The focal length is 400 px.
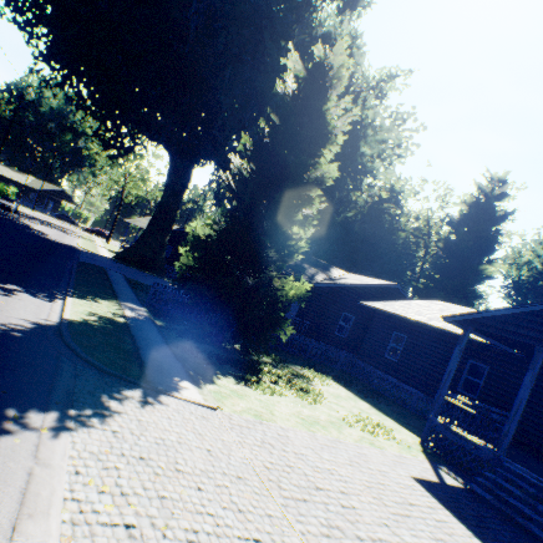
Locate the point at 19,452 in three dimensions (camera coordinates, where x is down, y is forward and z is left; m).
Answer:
(2.22, 4.64, 3.09)

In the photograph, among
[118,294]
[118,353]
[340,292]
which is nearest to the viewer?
[118,353]

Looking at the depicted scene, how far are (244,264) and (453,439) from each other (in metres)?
9.67

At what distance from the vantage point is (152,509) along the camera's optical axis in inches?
180

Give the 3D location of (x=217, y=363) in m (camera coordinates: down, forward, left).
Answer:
(3.23, 13.75, 1.92)

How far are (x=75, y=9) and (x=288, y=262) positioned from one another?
27.7 metres

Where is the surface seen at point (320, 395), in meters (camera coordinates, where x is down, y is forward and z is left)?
(4.85, 15.47, -1.88)

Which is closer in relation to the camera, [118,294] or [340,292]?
[118,294]

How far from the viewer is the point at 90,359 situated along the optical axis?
8596 millimetres

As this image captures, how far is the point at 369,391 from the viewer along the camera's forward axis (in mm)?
21570

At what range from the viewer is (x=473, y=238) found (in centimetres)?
4470

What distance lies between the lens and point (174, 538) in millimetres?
4257

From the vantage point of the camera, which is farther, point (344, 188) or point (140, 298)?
point (344, 188)

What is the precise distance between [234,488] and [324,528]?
1.48 metres

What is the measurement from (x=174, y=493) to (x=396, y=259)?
48714 mm

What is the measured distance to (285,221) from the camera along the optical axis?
15515 mm

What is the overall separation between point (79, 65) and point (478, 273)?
44818mm

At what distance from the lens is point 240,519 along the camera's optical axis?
5198mm

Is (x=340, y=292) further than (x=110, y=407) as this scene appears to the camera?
Yes

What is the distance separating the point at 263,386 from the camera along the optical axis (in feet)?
42.6

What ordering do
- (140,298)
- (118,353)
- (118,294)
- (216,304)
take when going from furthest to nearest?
(140,298)
(118,294)
(216,304)
(118,353)

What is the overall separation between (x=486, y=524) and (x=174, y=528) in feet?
25.9

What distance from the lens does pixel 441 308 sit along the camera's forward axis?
25.4 meters
